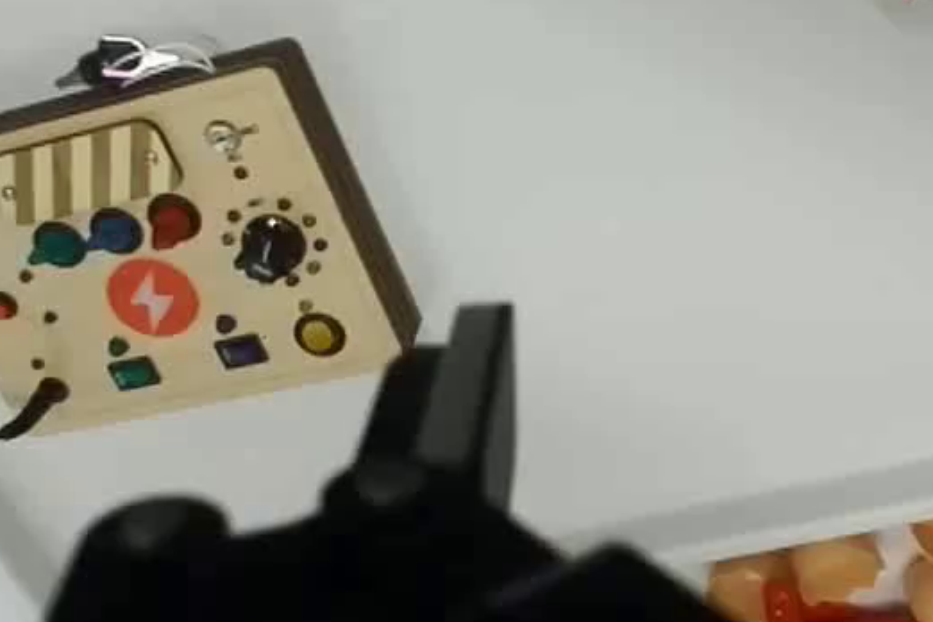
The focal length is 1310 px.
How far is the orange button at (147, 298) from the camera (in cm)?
57.6
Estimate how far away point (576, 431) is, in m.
0.623
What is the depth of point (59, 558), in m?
0.698
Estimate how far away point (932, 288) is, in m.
0.565
